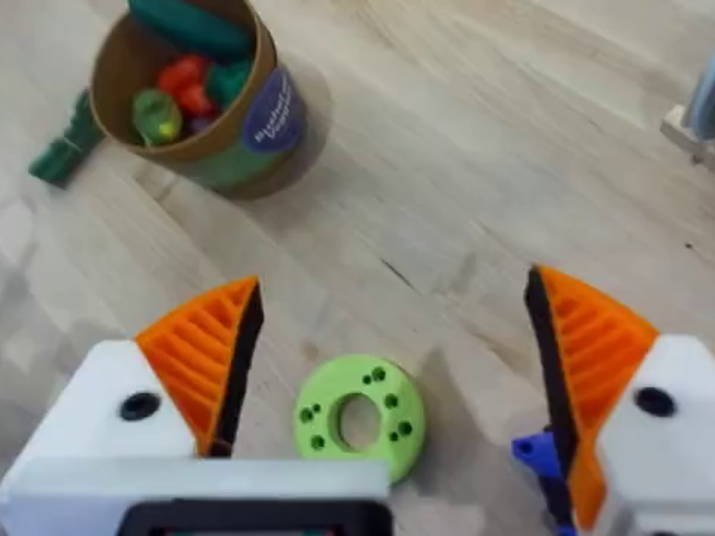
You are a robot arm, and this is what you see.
Please estimate how far pixel (x=52, y=188) lies from pixel (x=289, y=300). Answer in m. Just the number.

0.281

What depth does the camera see pixel (x=605, y=145) at? Answer in m. Just the number.

0.374

Please tell me the depth of pixel (x=504, y=469) as seen from the camera. Answer in m. Just the number.

0.343

